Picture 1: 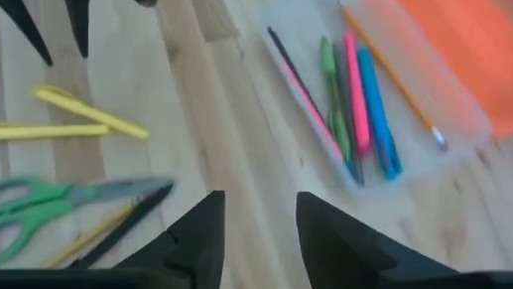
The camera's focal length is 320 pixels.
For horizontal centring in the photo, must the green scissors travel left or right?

right

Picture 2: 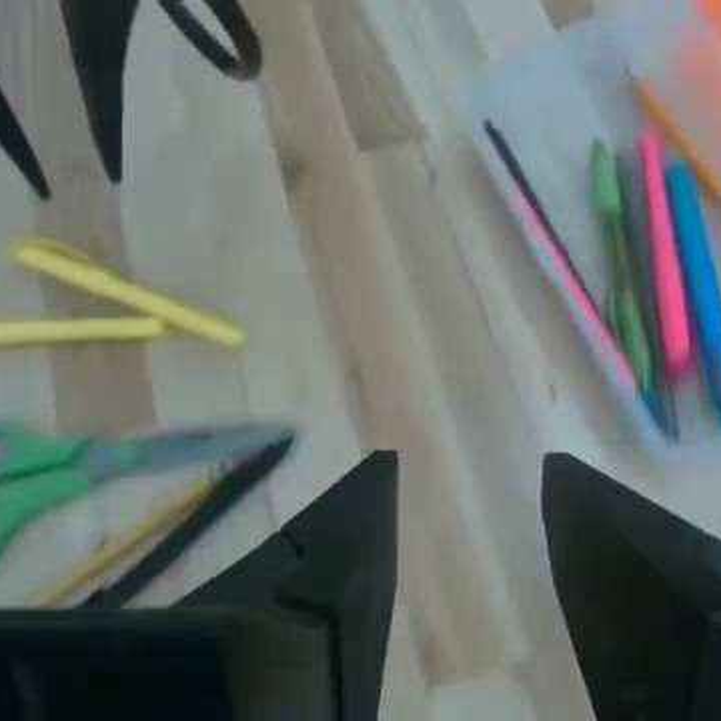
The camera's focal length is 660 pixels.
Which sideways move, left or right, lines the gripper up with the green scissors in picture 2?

left

